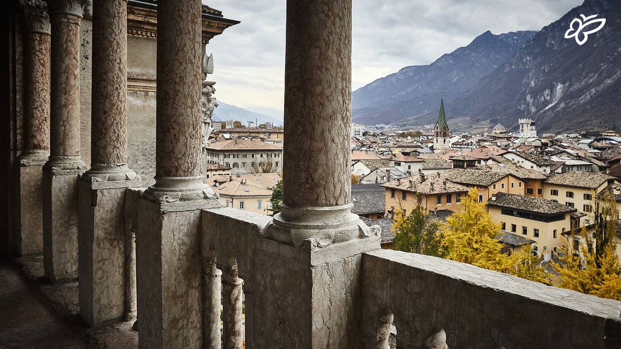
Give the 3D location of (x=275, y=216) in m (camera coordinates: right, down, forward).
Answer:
(-0.28, 0.34, 3.57)

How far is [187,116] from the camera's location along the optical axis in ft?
16.4

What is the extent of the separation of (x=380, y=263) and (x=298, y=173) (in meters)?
0.89

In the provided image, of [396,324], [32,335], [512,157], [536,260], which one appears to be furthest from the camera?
[512,157]

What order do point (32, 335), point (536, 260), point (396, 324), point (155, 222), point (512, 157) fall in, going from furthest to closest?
point (512, 157)
point (536, 260)
point (32, 335)
point (155, 222)
point (396, 324)

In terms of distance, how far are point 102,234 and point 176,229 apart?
83.8 inches

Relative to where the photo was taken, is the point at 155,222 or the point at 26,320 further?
the point at 26,320

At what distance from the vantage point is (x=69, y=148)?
763cm

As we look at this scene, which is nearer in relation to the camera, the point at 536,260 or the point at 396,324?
the point at 396,324

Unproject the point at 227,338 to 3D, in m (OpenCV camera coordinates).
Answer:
(-0.88, 1.76, 4.75)

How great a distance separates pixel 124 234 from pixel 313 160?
4.48 m

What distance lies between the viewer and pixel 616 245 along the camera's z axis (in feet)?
98.9

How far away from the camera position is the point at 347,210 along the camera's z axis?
337 centimetres

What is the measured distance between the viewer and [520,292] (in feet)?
8.30

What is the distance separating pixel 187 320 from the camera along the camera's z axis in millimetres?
5102

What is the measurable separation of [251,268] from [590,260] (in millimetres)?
26733

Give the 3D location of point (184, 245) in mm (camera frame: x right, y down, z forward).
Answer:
(-1415, 796, 4996)

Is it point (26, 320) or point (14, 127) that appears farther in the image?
point (14, 127)

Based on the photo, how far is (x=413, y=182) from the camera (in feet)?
148

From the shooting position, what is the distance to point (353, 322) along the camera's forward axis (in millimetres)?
3436

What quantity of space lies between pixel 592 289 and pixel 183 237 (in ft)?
82.4

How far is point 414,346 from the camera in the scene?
3025 millimetres

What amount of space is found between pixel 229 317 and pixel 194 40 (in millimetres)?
3068
